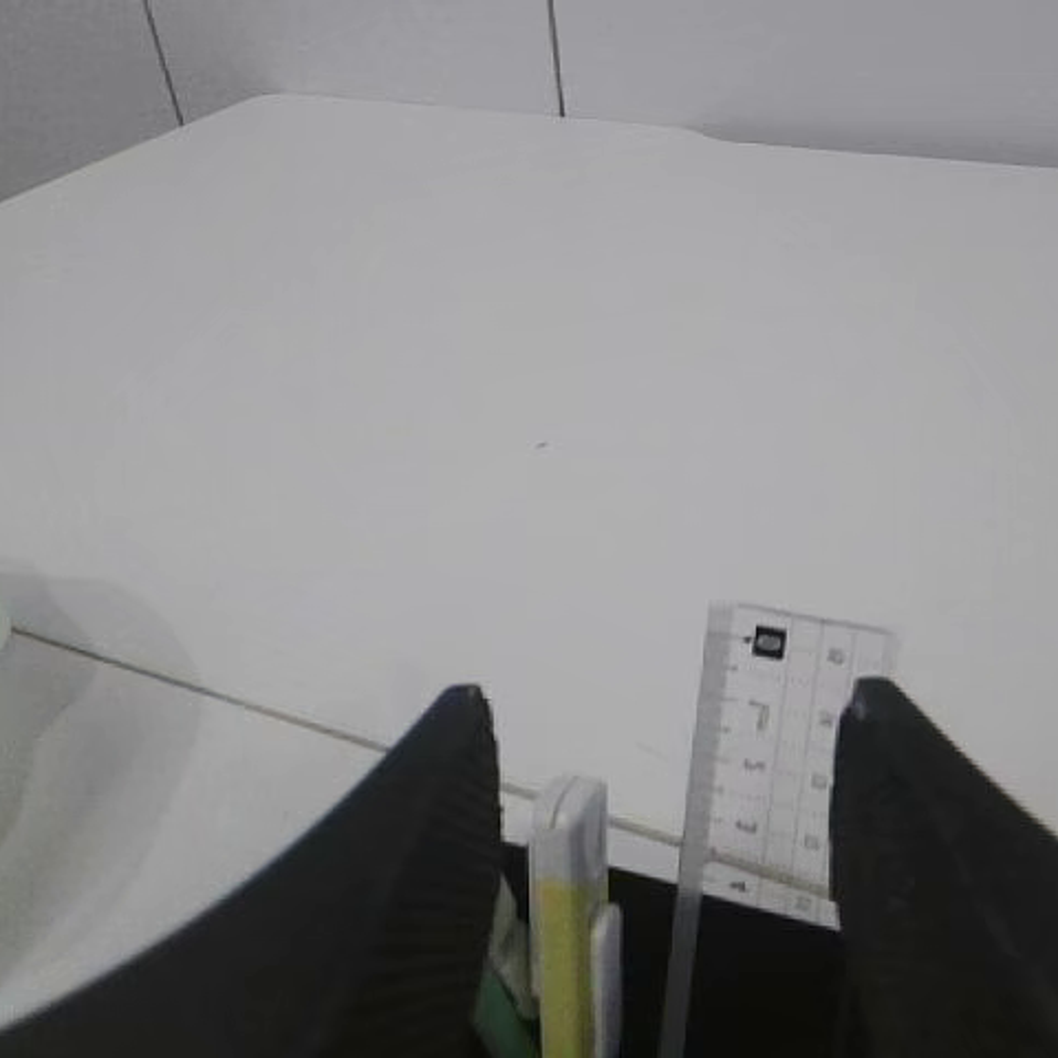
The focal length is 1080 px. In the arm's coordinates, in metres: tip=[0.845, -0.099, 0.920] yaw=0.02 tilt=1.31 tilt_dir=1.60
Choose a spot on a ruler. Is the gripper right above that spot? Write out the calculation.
Ruler: at (776, 761)
Spot straight below the gripper: (681, 1046)
Gap right in the image ≈ 0.016 m
Gap up in the image ≈ 0.025 m
Image right, in the arm's axes = (cos(yaw), sin(yaw)) = (cos(0.02), sin(0.02)) = (1.000, 0.020)
Image up, in the arm's axes = (-sin(yaw), cos(yaw)) = (-0.020, 1.000)
Move = gap right * image right + gap up * image up = 0.016 * (1.000, 0.020) + 0.025 * (-0.020, 1.000) = (0.015, 0.025) m
Target = tip + move = (0.845, -0.099) + (0.015, 0.025) = (0.860, -0.074) m
Length of the move = sqrt(0.015^2 + 0.025^2) = 0.029 m
Lined up (within 0.02 m)? 0.029 >= 0.02, so no
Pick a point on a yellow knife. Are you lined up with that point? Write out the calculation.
Yellow knife: at (563, 884)
Spot straight below the gripper: (681, 1046)
Gap right in the image ≈ -0.017 m
Gap up in the image ≈ 0.012 m
Image right, in the arm's axes = (cos(yaw), sin(yaw)) = (cos(0.02), sin(0.02)) = (1.000, 0.020)
Image up, in the arm's axes = (-sin(yaw), cos(yaw)) = (-0.020, 1.000)
Move = gap right * image right + gap up * image up = -0.017 * (1.000, 0.020) + 0.012 * (-0.020, 1.000) = (-0.017, 0.012) m
Target = tip + move = (0.845, -0.099) + (-0.017, 0.012) = (0.828, -0.087) m
Length of the move = sqrt((-0.017)^2 + 0.012^2) = 0.021 m
Lined up (within 0.02 m)? 0.021 >= 0.02, so no
